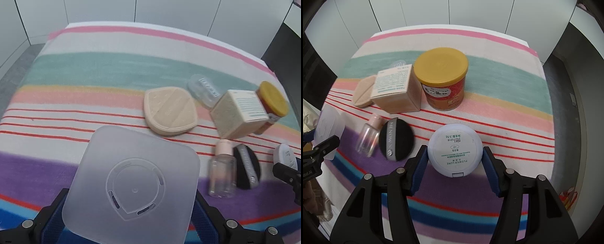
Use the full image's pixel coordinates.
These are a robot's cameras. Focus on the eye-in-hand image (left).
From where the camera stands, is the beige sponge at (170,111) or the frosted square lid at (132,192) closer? frosted square lid
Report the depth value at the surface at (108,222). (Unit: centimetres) 7.9
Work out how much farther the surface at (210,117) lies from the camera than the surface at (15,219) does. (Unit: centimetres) 10.9
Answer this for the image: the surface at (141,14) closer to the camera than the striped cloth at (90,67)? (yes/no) No
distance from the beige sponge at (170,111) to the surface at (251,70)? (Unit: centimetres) 28.3
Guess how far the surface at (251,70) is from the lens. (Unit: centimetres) 31.7
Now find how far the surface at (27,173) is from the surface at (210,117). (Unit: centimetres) 23.5
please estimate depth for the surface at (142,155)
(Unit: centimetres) 10.3
